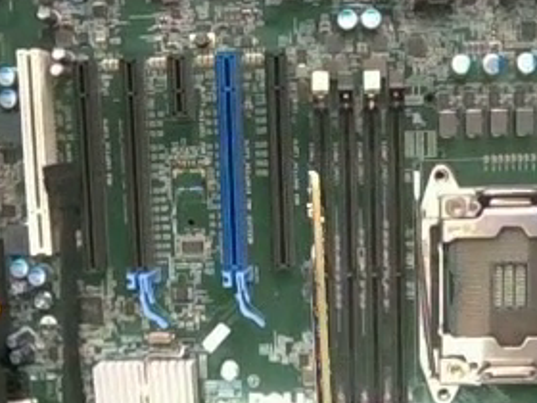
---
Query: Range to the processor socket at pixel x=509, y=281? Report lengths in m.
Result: 0.315m
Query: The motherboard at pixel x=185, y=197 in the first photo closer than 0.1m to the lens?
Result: No
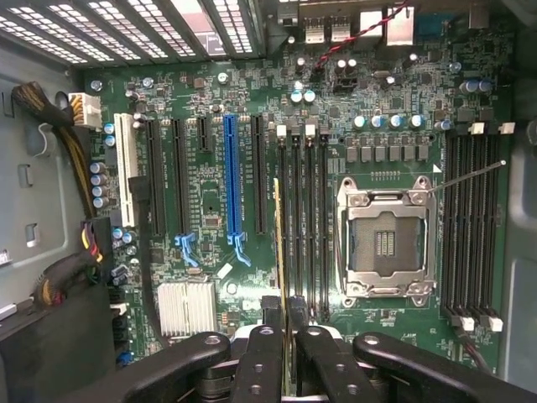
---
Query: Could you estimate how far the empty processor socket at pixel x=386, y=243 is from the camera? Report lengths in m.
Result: 0.256m
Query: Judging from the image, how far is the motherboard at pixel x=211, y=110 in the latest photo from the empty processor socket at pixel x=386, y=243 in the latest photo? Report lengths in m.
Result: 0.170m
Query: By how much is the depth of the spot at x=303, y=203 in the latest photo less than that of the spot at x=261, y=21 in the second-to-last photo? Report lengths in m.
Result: 0.064m
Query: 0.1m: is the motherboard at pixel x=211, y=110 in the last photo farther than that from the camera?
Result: Yes
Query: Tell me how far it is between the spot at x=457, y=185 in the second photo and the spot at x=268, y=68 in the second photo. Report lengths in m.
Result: 0.168m
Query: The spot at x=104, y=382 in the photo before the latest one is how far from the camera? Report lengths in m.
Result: 0.331m
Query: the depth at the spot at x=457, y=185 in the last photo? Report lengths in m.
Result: 0.248m
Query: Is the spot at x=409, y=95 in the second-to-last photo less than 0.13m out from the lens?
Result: No
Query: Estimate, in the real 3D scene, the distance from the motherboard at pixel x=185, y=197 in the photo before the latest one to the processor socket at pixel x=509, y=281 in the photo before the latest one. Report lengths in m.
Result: 0.143m
